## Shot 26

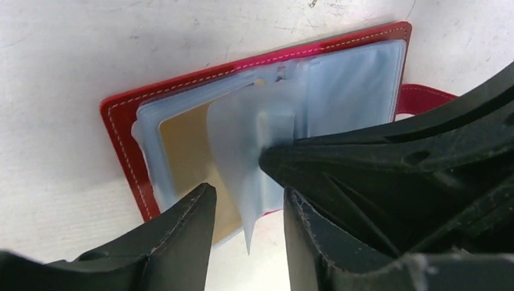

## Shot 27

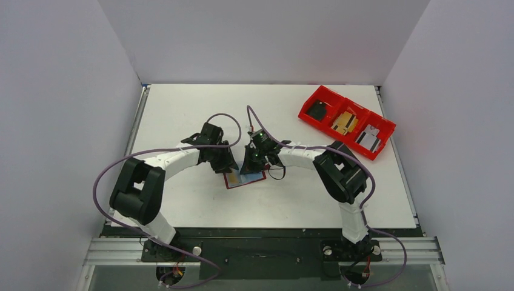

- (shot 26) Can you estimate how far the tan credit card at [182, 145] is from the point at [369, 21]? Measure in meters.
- 0.113 m
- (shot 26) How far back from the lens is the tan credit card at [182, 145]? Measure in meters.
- 0.152 m
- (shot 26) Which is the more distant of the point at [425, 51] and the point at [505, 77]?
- The point at [425, 51]
